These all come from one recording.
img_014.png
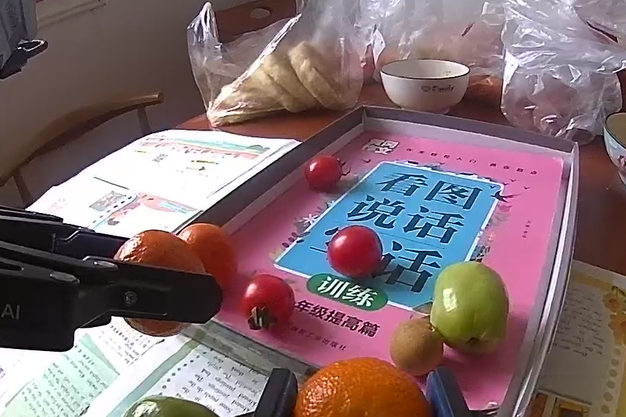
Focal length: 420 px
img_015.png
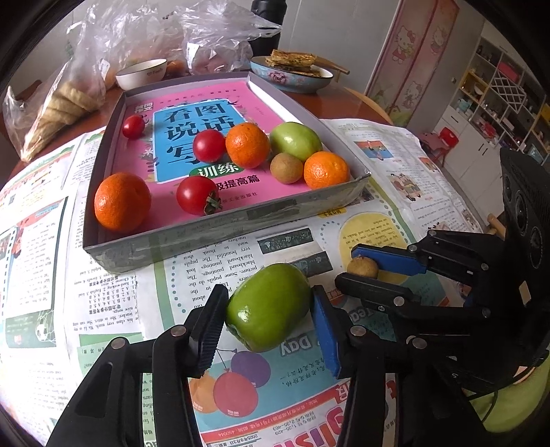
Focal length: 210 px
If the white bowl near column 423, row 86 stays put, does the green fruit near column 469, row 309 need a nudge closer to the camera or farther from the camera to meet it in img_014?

farther

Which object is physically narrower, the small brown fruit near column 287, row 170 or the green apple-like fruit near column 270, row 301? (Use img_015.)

small brown fruit

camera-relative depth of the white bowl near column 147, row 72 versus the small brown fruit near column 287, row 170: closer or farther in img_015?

farther

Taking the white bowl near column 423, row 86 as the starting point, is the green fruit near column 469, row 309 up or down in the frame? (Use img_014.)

down

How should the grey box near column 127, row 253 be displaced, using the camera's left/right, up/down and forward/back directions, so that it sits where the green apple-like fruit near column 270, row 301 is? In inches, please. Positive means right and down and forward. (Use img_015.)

3.5, 0.7, -0.6

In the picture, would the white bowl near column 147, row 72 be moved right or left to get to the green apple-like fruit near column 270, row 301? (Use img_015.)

right

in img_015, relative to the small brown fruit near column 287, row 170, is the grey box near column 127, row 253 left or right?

left

